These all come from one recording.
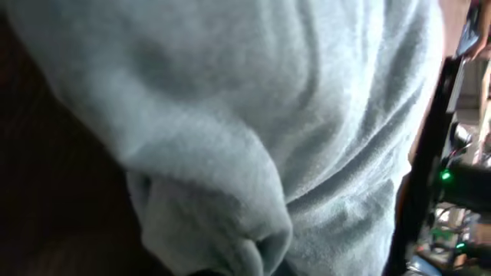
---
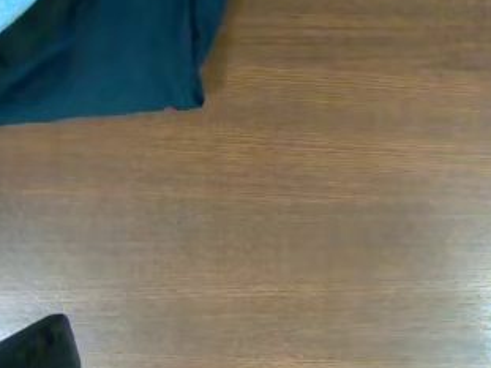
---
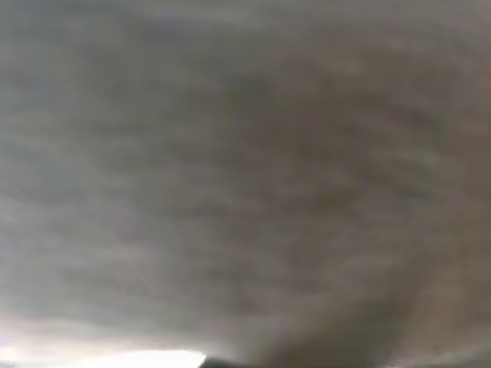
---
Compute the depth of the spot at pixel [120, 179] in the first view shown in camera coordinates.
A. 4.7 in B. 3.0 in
B
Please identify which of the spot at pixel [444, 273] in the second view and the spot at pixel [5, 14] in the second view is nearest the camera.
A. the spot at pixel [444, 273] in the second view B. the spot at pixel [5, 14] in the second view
B
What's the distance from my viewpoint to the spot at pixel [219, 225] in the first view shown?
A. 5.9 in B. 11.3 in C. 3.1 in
C
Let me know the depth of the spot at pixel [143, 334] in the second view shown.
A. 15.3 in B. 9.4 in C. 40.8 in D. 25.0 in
A
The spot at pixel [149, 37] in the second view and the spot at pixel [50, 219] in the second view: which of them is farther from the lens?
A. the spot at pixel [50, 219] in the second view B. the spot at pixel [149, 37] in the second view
A
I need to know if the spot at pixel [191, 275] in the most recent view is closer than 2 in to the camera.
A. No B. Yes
A
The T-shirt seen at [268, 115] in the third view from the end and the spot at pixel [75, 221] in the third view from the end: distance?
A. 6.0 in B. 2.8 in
B
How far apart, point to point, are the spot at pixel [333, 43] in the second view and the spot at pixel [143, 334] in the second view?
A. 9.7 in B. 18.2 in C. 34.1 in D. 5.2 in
A
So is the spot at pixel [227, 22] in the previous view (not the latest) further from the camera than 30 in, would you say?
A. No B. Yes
A
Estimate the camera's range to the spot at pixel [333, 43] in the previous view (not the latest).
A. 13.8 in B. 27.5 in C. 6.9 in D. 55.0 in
A
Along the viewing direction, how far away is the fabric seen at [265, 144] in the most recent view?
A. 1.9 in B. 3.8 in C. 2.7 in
C
